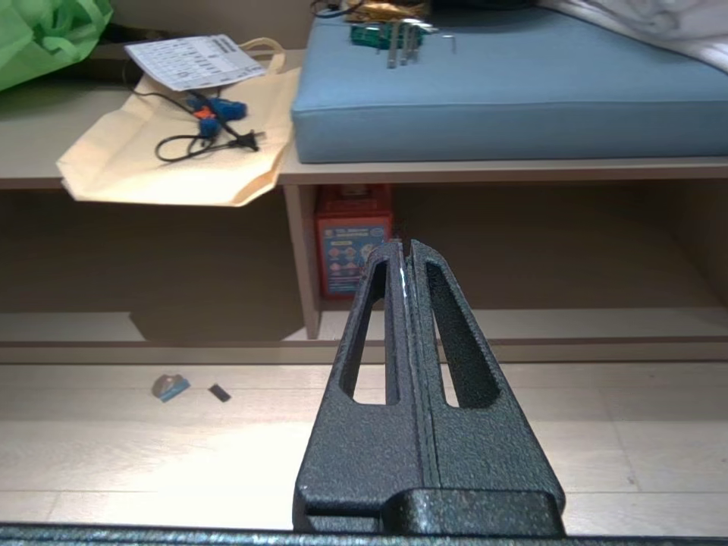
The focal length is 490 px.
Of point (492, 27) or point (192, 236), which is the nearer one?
point (492, 27)

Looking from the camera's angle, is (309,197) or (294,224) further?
(309,197)

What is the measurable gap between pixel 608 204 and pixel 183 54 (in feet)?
3.22

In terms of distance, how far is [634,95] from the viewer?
643mm

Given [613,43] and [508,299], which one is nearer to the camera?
[613,43]

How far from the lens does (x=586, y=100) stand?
0.64 meters

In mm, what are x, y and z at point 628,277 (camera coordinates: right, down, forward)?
(539, 10, 1004)

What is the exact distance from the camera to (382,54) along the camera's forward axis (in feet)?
2.38

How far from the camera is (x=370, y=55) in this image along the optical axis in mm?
729

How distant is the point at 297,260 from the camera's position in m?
0.78

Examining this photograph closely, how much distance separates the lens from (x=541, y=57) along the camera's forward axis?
0.71m

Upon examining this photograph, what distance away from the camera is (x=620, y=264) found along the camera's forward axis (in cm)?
102.9

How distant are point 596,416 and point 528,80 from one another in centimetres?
58.0

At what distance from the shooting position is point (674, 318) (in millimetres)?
923

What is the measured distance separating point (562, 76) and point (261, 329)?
2.135 ft

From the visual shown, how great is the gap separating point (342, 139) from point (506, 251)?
0.54 m

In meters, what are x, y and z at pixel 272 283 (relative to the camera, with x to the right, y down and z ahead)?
(-0.187, 0.020, 1.016)

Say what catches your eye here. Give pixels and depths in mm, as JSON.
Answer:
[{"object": "shoe shelf", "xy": [557, 322], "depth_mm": 926}]
